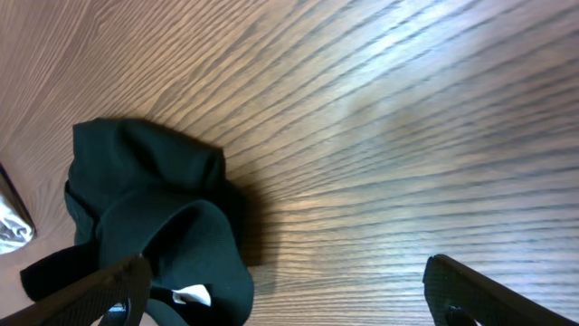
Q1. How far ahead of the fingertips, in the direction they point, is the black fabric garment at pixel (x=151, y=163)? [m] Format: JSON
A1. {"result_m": 0.169}

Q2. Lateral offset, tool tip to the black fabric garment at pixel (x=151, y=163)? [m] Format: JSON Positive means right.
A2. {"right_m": -0.124}

